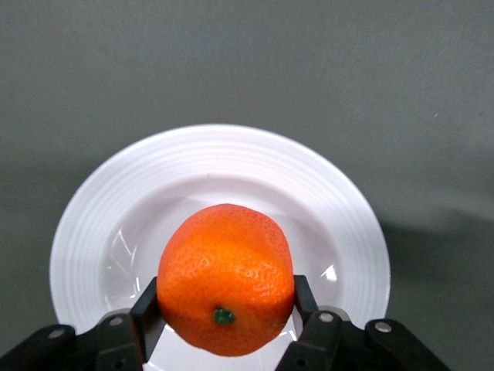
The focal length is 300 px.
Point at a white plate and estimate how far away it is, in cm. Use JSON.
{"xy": [119, 222], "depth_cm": 19.1}
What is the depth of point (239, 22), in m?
0.186
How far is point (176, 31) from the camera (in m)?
0.187
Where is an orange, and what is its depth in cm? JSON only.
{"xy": [225, 285], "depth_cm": 11.8}
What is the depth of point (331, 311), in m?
0.116
